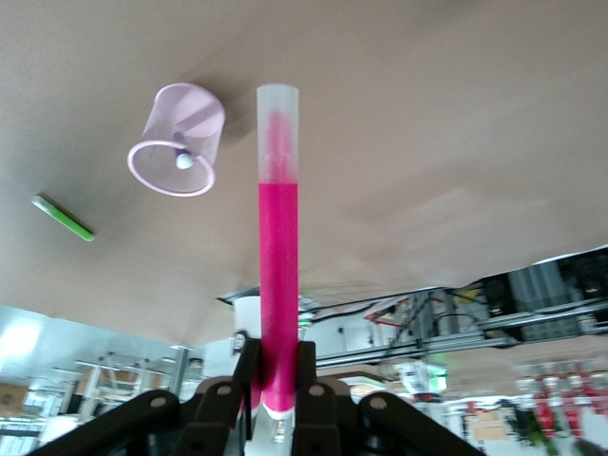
So how far away from us is the magenta-pink pen at 277,257 in this picture?
(A) 79 millimeters
(B) 138 millimeters
(C) 45 millimeters
(D) 26 millimeters
B

Does pixel 500,233 lie farther from the camera than pixel 27,279?
(A) Yes
(B) No
B

From where this photo was taken, how far away is pixel 385,103?
(A) 425 millimeters
(B) 203 millimeters
(C) 890 millimeters
(D) 97 millimeters
A

